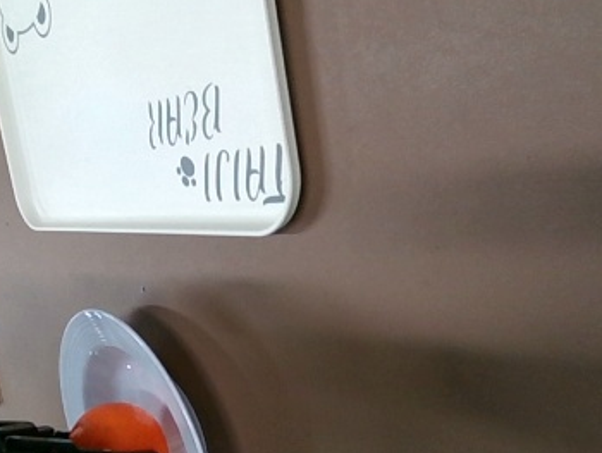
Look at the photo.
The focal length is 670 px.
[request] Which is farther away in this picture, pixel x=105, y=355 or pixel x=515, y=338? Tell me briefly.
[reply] Pixel x=105, y=355 is further.
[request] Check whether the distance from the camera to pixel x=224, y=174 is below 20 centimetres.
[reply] no
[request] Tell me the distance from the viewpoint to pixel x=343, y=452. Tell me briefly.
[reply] 36.4 centimetres.
